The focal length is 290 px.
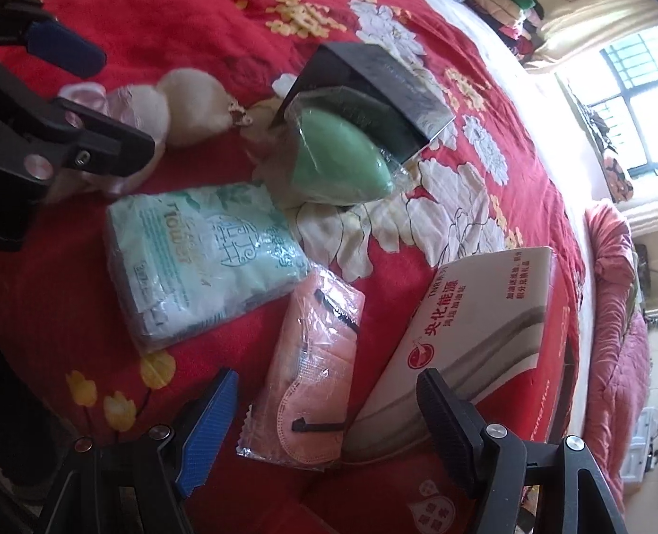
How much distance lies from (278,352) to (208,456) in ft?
0.178

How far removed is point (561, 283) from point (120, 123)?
0.220 m

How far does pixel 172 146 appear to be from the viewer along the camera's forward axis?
11.3 centimetres

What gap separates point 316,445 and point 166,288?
0.289 ft

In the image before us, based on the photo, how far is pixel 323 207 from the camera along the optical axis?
0.166m

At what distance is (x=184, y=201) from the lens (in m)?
0.100

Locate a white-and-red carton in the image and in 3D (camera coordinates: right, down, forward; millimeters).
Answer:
(480,321), at (74, 26, 128)

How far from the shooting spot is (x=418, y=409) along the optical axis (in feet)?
0.373

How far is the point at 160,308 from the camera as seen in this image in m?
0.082

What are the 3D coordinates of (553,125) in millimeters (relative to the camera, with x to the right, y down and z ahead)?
(1021, -687, 929)

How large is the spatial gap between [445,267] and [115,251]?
185 mm

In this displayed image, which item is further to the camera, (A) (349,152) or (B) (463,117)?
(B) (463,117)

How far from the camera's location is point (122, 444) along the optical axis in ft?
0.193

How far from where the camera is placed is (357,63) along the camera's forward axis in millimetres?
119

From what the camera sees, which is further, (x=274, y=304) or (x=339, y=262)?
(x=339, y=262)

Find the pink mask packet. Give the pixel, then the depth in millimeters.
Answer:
(309, 378), 118 millimeters

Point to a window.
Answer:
(645, 95)

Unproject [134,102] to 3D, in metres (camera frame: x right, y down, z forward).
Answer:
(-0.079, -0.070, 0.086)

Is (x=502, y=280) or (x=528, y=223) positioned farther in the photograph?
(x=528, y=223)

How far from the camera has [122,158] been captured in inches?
3.15
